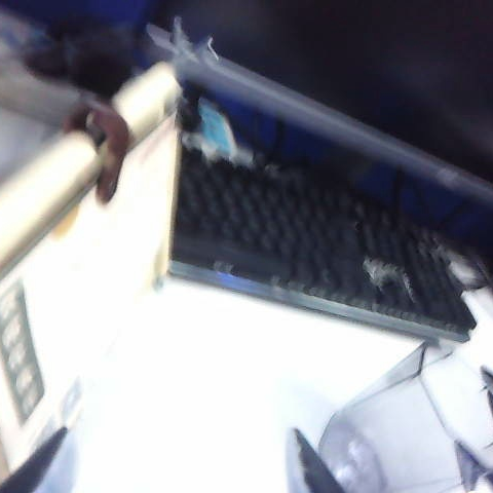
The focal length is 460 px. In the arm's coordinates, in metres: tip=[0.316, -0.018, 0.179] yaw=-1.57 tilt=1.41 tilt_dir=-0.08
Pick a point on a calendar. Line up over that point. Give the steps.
Calendar: pixel (82, 277)
Going straight down, the gripper lands: below the image
Error right in the image ~ -0.025 m
Error up in the image ~ 0.087 m
Image right, in the arm's axes = (cos(yaw), sin(yaw)) = (cos(-1.57), sin(-1.57)) = (0.001, -1.000)
Image up, in the arm's axes = (-sin(yaw), cos(yaw)) = (1.000, 0.001)
Move = error right * image right + error up * image up = -0.025 * (0.001, -1.000) + 0.087 * (1.000, 0.001) = (0.087, 0.025) m
New position = tip + move = (0.316, -0.018) + (0.087, 0.025) = (0.403, 0.007) m
Length of the move = sqrt(0.087**2 + 0.025**2) = 0.091 m
Lined up already (within 0.02 m)? 0.091 >= 0.02, so no
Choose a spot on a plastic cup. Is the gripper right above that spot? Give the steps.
Plastic cup: pixel (401, 435)
Going straight down, the gripper lands: below the image
Error right in the image ~ 0.179 m
Error up in the image ~ 0.096 m
Image right, in the arm's axes = (cos(yaw), sin(yaw)) = (cos(-1.57), sin(-1.57)) = (0.001, -1.000)
Image up, in the arm's axes = (-sin(yaw), cos(yaw)) = (1.000, 0.001)
Move = error right * image right + error up * image up = 0.179 * (0.001, -1.000) + 0.096 * (1.000, 0.001) = (0.096, -0.179) m
New position = tip + move = (0.316, -0.018) + (0.096, -0.179) = (0.412, -0.197) m
Length of the move = sqrt(0.096**2 + (-0.179)**2) = 0.203 m
Lined up (within 0.02 m)? 0.203 >= 0.02, so no
